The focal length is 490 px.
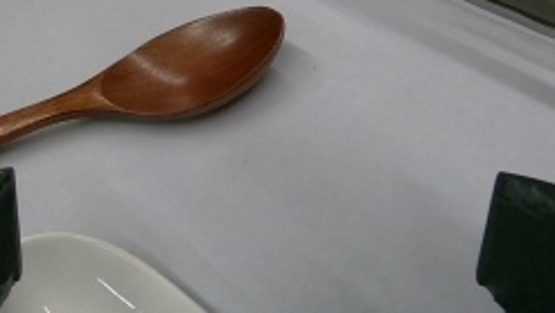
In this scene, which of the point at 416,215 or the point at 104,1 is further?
the point at 104,1

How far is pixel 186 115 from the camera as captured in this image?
0.515 ft

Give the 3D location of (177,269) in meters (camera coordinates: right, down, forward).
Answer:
(-0.028, 0.031, 0.133)

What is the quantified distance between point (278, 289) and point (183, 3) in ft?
0.428

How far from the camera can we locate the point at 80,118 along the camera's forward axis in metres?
0.167

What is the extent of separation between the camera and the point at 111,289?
4.83 inches

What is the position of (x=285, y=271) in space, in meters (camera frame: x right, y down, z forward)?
(0.002, 0.031, 0.133)

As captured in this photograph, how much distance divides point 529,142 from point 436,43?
0.159ft

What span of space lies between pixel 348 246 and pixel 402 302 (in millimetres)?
19

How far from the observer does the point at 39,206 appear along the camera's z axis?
14.5 cm

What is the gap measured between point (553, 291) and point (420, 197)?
69 mm

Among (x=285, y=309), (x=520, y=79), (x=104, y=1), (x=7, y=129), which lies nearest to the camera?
(x=285, y=309)

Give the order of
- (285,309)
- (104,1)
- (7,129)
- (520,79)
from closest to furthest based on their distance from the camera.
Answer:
(285,309) → (7,129) → (520,79) → (104,1)

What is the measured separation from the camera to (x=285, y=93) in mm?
173

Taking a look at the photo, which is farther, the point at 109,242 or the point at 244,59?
the point at 244,59

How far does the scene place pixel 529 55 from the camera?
18.1cm

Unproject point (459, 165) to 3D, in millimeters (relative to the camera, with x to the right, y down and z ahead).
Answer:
(52, 3, 154)

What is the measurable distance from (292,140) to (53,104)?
8.0cm

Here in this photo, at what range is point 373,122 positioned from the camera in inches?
6.46

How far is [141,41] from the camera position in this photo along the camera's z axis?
0.623 feet

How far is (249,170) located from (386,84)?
2.26 inches

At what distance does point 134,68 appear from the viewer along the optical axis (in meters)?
0.163

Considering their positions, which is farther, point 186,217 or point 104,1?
point 104,1
